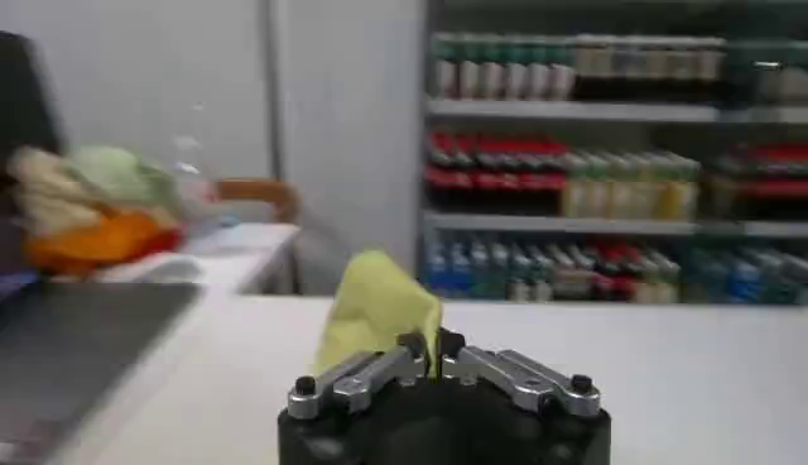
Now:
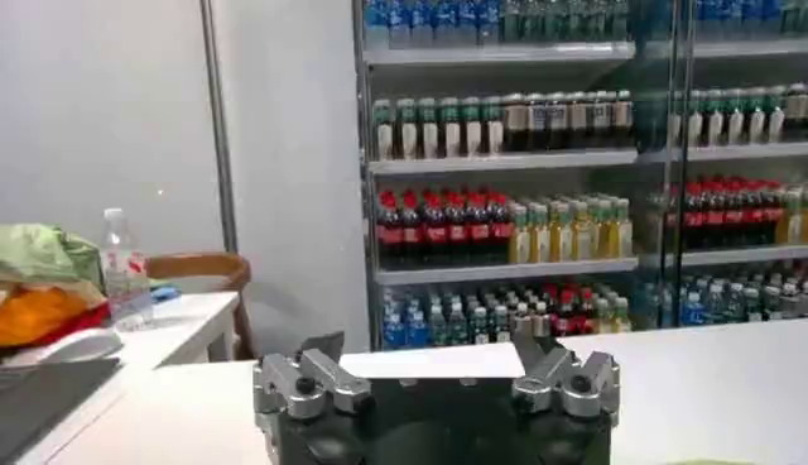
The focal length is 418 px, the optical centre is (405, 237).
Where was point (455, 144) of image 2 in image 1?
[517, 87]
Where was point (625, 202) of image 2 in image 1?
[696, 164]
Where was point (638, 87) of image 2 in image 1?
[732, 34]
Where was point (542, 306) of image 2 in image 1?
[589, 262]
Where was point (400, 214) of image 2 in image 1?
[453, 156]
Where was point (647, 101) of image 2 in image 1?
[737, 52]
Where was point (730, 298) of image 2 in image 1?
[788, 274]
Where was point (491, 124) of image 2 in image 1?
[559, 68]
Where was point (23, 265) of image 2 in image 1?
[108, 187]
